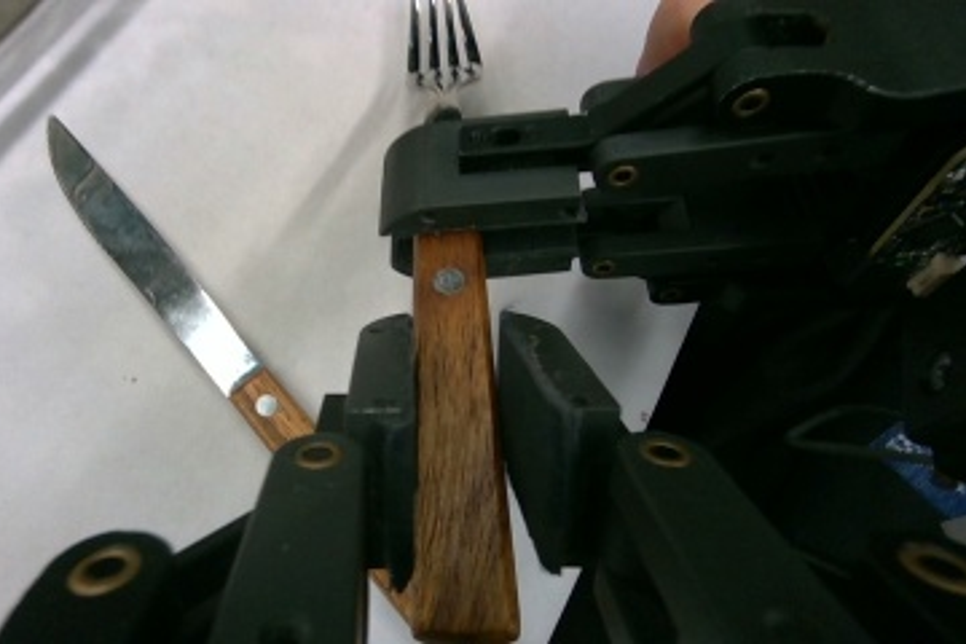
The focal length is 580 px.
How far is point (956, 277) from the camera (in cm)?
11.5
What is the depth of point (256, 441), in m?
0.17
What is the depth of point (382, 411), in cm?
7.3
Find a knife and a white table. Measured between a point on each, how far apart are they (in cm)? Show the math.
Knife: pixel (162, 293), depth ≈ 17.1 cm
White table: pixel (1, 444), depth ≈ 15.7 cm
Gap in the image plane ≈ 5.7 cm
Depth gap = 17.1 − 15.7 = 1.4 cm
Total distance = √(gap in the image plane² + depth gap²) = √(5.7² + 1.4²) = 5.9 cm
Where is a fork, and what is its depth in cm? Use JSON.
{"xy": [457, 444], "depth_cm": 8.4}
